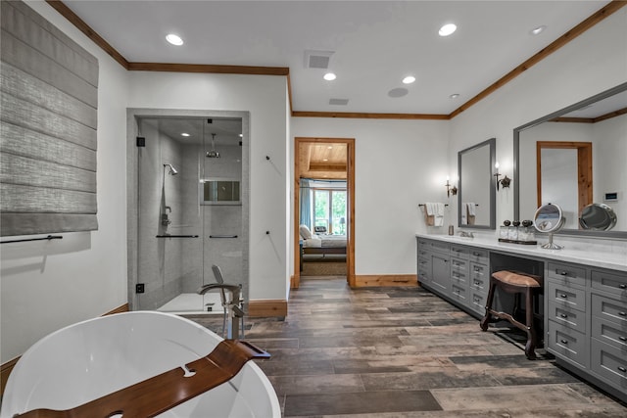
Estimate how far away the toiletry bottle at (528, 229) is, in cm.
283.0
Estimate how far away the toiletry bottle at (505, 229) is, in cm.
313.9
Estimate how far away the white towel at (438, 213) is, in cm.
439.1
